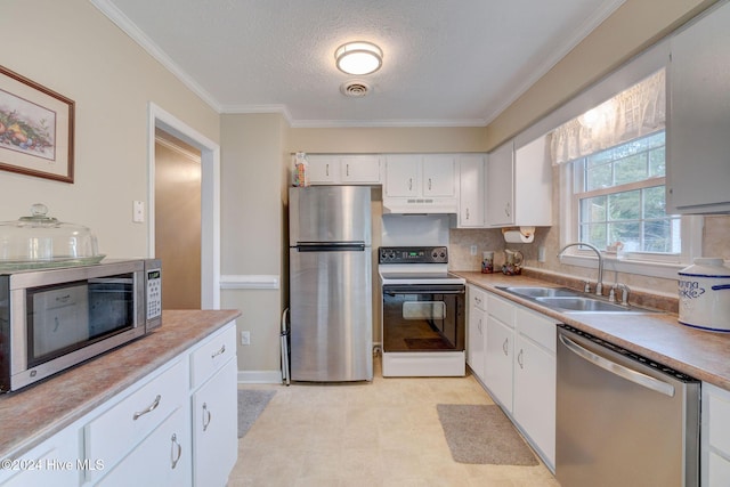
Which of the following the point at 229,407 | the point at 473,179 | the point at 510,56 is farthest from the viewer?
the point at 473,179

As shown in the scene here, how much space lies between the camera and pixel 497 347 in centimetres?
217

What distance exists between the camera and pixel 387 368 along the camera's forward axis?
8.84 ft

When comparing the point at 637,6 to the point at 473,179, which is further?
the point at 473,179

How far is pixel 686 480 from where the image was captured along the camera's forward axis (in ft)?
2.89

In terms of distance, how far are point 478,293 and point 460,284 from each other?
0.18m

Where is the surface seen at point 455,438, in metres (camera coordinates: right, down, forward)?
(0.59, 1.26, 1.90)

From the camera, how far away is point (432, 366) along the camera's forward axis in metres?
2.69

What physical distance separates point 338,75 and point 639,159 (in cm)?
205

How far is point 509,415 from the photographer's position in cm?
204

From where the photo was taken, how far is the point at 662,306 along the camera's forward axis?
154 cm

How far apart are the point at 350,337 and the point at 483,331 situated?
3.68 ft

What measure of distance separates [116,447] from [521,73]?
2.82 meters

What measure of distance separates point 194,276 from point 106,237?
3027mm

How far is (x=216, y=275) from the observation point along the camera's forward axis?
101 inches

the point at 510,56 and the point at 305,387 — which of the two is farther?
the point at 305,387

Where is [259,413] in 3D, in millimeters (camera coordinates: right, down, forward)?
(-785, 1264, 2184)

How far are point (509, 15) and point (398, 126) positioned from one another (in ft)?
4.83

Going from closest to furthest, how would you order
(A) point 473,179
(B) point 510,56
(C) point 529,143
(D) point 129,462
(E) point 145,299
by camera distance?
(D) point 129,462
(E) point 145,299
(B) point 510,56
(C) point 529,143
(A) point 473,179

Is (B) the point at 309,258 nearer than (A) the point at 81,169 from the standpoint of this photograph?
No

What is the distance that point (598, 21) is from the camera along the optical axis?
1522mm

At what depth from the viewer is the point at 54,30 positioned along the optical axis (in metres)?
1.21

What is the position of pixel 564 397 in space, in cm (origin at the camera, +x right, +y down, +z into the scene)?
(97, 75, 143)
